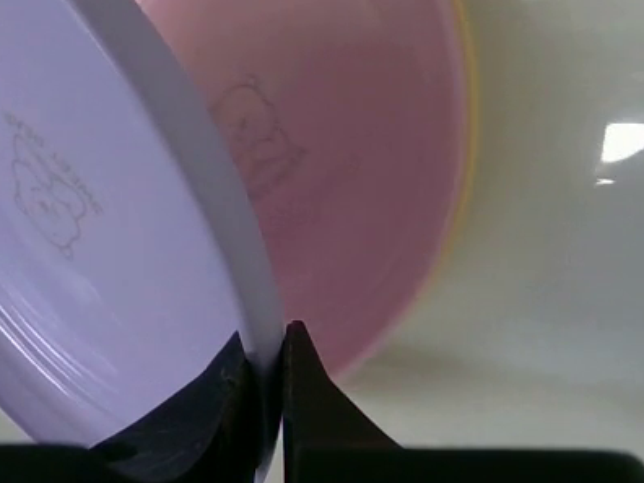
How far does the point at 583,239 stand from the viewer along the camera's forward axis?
20.3cm

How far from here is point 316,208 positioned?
237 millimetres

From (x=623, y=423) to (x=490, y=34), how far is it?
13.2cm

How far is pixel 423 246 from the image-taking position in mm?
219

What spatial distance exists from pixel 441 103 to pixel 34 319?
14.6 centimetres

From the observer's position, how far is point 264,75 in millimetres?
240

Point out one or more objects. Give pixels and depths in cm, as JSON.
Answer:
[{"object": "yellow plate", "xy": [467, 91], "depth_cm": 20.8}, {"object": "pink plate", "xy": [319, 140], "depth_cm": 23.2}]

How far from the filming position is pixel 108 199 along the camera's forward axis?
0.480 ft

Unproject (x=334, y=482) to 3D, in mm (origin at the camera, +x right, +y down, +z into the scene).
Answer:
(1, 12, 32)

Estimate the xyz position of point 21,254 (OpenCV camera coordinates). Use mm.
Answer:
(-90, 4, 187)

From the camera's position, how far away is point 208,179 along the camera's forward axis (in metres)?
0.113

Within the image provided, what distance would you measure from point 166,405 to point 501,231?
15.4 cm

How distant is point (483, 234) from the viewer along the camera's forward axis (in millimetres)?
222

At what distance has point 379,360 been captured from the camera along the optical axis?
0.839ft

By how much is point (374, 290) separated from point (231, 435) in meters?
0.150

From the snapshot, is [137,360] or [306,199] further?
[306,199]

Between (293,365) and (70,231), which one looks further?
(70,231)

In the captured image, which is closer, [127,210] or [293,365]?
[293,365]
